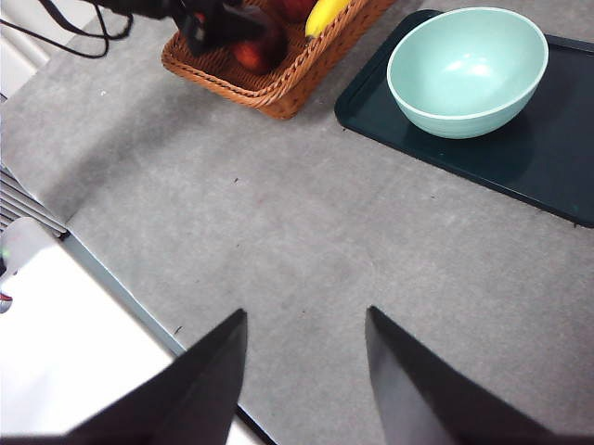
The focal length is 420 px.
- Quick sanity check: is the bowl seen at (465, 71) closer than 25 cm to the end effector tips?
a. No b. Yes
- a.
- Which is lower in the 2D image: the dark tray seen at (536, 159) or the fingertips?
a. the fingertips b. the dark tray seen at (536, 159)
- a.
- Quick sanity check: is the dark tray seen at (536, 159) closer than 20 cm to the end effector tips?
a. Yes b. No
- b.
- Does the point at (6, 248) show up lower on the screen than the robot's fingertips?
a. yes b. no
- b.
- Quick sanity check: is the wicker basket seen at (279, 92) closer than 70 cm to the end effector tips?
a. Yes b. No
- a.
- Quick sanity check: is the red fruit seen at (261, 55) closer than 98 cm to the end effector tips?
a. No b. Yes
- b.
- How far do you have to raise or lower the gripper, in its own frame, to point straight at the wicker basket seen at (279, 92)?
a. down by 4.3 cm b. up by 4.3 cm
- b.
